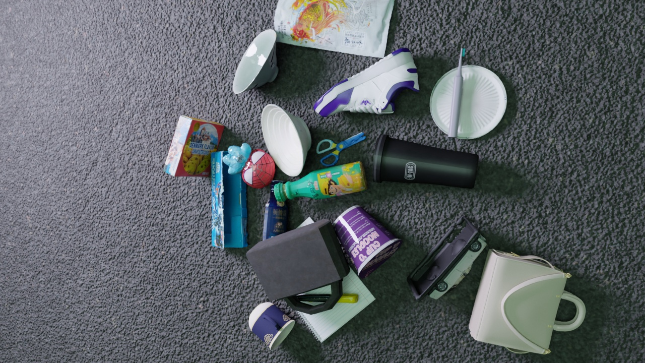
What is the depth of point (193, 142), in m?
1.127
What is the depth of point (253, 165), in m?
1.088
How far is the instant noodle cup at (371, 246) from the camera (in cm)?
102.6
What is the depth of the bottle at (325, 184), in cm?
105.8
